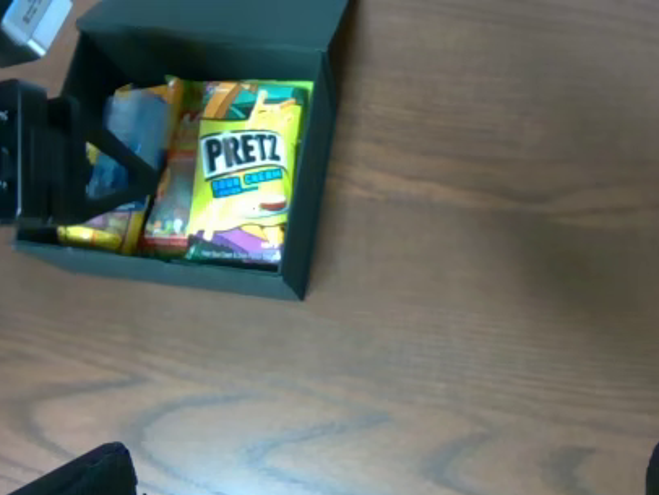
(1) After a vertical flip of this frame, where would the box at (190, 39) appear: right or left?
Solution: Left
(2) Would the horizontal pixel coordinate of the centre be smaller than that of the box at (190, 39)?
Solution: No
